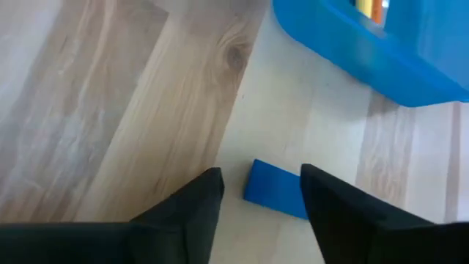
Operator: how do i move the hand so it points straight at the small blue eraser, left/right and up/down
Robot: Right: 1 centimeter and down: 1 centimeter
